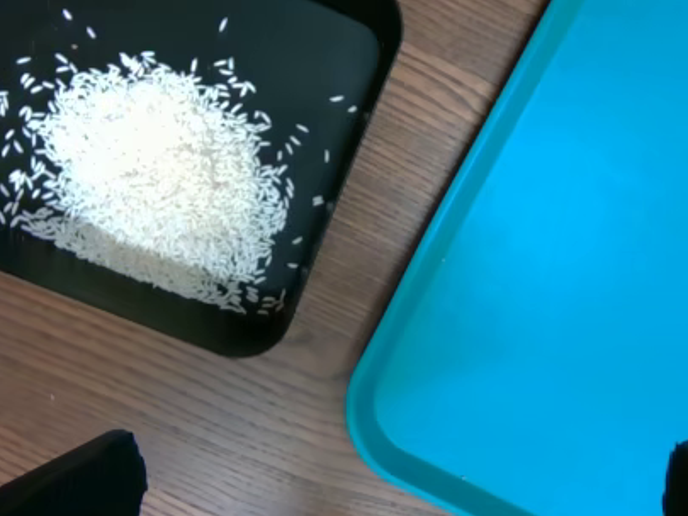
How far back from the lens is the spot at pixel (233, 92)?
11.5 in or so.
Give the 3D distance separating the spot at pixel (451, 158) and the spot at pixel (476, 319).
approx 3.5 in
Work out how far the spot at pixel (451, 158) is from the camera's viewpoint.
Approximately 11.5 in.
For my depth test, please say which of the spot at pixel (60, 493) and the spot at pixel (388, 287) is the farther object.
The spot at pixel (388, 287) lies farther out.
